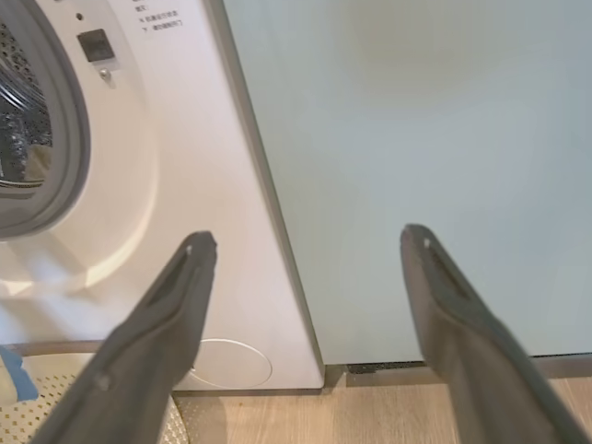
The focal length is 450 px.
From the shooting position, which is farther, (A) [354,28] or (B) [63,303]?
(B) [63,303]

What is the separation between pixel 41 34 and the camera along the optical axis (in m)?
0.33

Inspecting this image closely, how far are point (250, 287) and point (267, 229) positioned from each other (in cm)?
8.3

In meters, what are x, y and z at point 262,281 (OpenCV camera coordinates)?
(-0.033, 0.061, 0.461)

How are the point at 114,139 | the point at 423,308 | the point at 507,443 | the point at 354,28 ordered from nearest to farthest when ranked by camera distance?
the point at 507,443 < the point at 423,308 < the point at 354,28 < the point at 114,139

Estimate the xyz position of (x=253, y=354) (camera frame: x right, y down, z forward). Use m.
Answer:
(-0.049, 0.157, 0.546)

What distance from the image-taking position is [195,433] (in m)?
0.61

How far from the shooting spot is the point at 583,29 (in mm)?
274

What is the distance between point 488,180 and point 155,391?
0.34m

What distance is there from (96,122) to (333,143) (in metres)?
0.20

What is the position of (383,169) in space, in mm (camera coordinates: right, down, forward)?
(71, -42, 359)

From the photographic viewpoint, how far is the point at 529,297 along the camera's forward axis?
44.2cm

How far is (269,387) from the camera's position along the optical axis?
0.59 meters

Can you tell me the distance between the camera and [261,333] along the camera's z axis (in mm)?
518

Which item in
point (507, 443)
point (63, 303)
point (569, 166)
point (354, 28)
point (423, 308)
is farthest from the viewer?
point (63, 303)

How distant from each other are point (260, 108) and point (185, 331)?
10.62 inches

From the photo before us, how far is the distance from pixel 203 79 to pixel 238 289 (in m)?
0.23

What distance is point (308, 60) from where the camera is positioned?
0.30m

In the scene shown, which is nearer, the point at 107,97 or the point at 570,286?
the point at 107,97

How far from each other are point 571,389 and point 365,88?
19.06 inches

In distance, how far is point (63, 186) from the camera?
16.97 inches

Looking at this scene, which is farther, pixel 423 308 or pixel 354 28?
pixel 354 28

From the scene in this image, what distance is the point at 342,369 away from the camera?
616mm
